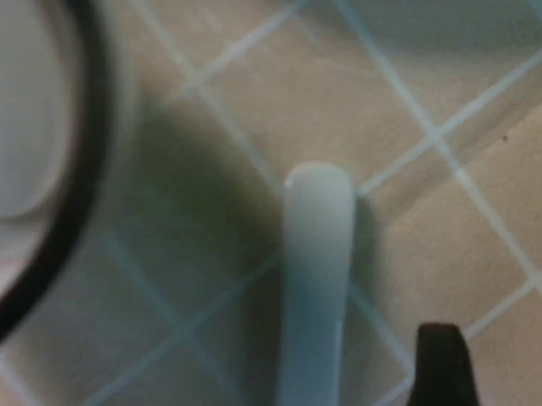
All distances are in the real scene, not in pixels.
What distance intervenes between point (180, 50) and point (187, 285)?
5.9cm

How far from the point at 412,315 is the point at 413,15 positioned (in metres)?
0.078

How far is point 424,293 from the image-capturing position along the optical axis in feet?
0.564

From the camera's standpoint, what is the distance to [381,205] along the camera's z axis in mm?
170

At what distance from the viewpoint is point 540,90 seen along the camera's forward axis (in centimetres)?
16.6

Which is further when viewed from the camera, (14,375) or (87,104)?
(14,375)

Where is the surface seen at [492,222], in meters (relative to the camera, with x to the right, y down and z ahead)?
(0.058, 0.005, 0.170)

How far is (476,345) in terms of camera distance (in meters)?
0.173

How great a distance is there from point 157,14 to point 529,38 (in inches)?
3.72

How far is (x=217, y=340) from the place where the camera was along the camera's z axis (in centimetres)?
17.5

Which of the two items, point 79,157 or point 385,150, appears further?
point 385,150

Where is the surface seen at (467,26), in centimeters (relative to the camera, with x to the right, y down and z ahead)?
(5.0, -4.6, 16.6)

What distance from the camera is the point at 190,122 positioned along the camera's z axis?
6.71 inches

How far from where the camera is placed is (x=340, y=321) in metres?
0.170

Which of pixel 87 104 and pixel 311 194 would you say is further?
pixel 311 194

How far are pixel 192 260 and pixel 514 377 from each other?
3.60 inches

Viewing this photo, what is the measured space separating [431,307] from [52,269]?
0.349ft

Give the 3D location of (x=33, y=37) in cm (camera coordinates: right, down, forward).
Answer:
(-5.6, -3.9, 16.6)

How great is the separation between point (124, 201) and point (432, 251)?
0.263 ft

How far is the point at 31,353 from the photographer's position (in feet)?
0.579

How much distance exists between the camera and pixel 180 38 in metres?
0.169
